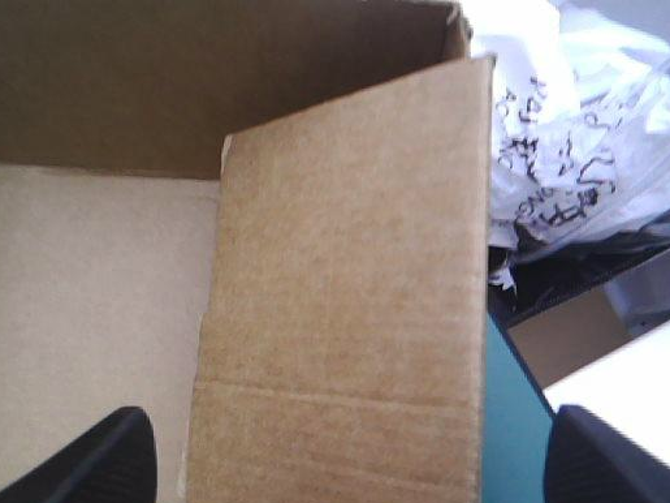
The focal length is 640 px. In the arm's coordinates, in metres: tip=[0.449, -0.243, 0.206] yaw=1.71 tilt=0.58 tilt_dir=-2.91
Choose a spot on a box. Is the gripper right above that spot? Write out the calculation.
Box: pixel (70, 248)
Where the gripper would land: (359, 438)
Gap right in the image ≈ -0.122 m
Gap up in the image ≈ 0.076 m
Image right, in the arm's axes = (cos(yaw), sin(yaw)) = (cos(1.71), sin(1.71)) = (-0.139, 0.990)
Image up, in the arm's axes = (-sin(yaw), cos(yaw)) = (-0.990, -0.139)
Move = gap right × image right + gap up × image up = -0.122 × (-0.139, 0.990) + 0.076 × (-0.990, -0.139) = (-0.058, -0.131) m
Target = tip + move = (0.449, -0.243) + (-0.058, -0.131) = (0.391, -0.374) m
Distance to move = √((-0.058)² + (-0.131)²) = 0.143 m
Lined up (within 0.02 m)? 0.143 ≥ 0.02, so no
